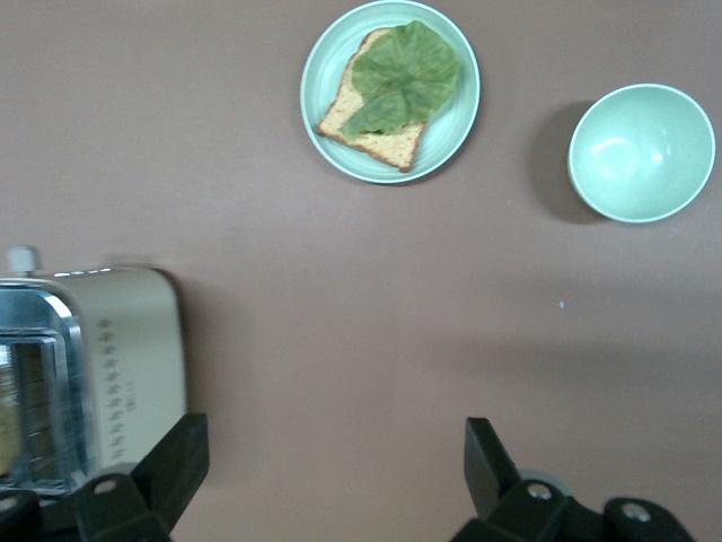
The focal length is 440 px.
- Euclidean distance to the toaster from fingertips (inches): 13.5
